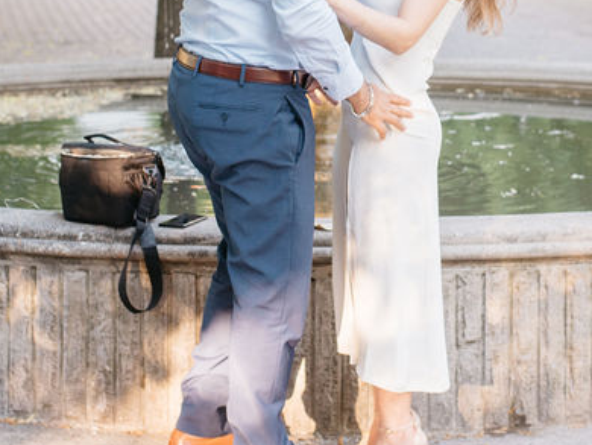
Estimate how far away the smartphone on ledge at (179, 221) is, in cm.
502.7
